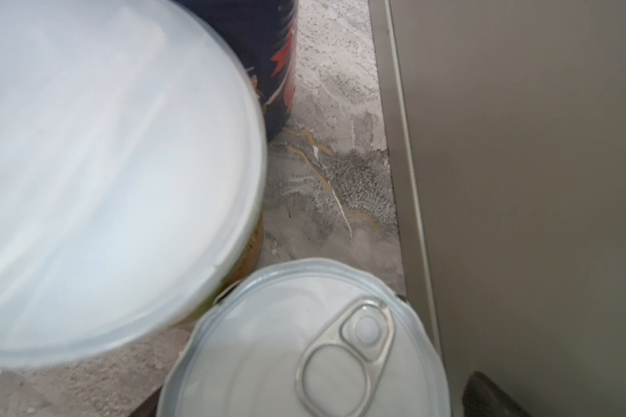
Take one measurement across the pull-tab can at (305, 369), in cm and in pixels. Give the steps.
Physical size ≈ 7.2 cm
Edges: (173, 369), (443, 369)
Apparent size = 443 - 173 = 270 px
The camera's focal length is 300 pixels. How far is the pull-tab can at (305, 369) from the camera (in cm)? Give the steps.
Distance from the camera = focal length · physical size / apparent size = 300 · 7.2 / 270 = 8.0 cm
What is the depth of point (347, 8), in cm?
18.5
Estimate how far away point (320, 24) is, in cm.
17.8
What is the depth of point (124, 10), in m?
0.06
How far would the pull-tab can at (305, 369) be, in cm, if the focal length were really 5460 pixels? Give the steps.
Distance from the camera = focal length · physical size / apparent size = 5460 · 7.2 / 270 = 145.6 cm
